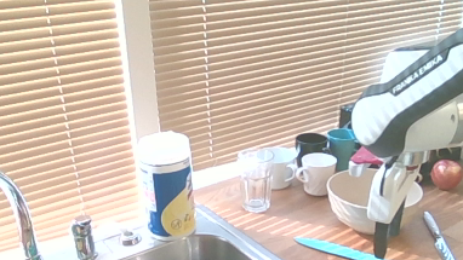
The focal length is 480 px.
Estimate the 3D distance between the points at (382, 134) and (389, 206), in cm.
15.7
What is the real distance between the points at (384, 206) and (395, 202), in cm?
3.3
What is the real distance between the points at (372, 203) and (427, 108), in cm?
22.5
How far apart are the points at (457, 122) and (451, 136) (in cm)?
1.9
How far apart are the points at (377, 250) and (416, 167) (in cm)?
15.4
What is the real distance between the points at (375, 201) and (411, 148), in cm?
12.6
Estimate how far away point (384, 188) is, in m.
0.715
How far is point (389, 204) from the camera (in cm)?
71.6
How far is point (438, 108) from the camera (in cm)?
54.3
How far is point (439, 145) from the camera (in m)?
0.636
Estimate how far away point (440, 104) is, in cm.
53.4
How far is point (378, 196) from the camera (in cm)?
72.2
